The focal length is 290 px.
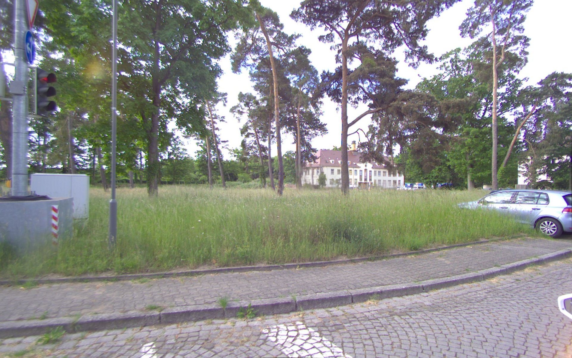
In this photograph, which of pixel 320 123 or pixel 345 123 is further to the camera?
pixel 320 123

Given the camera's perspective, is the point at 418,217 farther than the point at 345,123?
No

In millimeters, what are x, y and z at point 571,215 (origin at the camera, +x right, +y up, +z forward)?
(8727, -1005, 9021)

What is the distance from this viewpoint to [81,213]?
744cm

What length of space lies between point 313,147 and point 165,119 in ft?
138

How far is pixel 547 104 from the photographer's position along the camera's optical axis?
46897mm

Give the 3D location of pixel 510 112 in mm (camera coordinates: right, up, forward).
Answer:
(41062, 12167, 54092)

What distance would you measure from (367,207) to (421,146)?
9.99m

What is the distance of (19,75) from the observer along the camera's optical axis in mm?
5387

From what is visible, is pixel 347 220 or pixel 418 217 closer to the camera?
pixel 347 220

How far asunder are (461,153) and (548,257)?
181 feet

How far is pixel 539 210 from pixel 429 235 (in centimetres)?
530

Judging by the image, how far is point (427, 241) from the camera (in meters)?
6.82

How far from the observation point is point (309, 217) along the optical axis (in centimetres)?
651

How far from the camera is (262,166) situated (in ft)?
186

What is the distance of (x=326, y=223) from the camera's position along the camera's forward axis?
21.1 feet

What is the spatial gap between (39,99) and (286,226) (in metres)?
5.26

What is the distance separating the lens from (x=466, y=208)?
342 inches

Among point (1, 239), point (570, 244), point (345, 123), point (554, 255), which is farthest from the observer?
point (345, 123)

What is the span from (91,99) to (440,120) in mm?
18623

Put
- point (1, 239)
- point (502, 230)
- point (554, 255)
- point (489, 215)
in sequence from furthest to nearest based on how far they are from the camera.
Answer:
point (489, 215) → point (502, 230) → point (554, 255) → point (1, 239)

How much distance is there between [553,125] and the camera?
151 ft

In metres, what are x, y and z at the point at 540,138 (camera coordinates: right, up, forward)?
(41.34, 6.66, 47.98)
